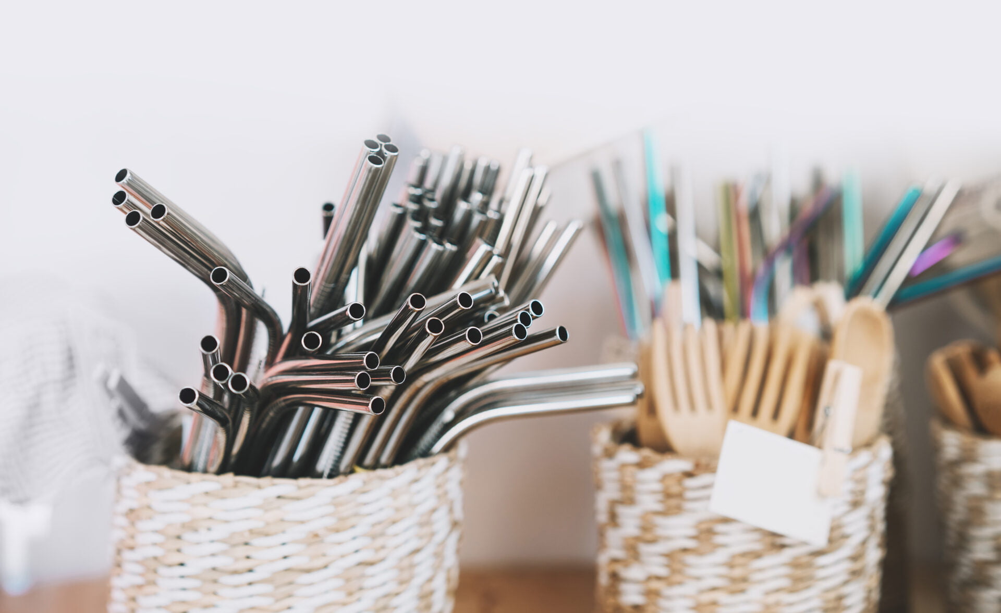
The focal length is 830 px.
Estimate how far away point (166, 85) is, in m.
0.438
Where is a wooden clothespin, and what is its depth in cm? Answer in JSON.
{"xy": [836, 423], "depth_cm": 36.0}
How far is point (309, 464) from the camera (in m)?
0.332
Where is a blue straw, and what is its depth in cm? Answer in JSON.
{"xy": [657, 209], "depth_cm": 46.7}
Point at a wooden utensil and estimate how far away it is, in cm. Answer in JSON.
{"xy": [867, 355], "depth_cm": 39.0}
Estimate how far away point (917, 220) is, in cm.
45.7
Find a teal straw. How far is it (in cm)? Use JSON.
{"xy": [617, 258], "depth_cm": 47.6}
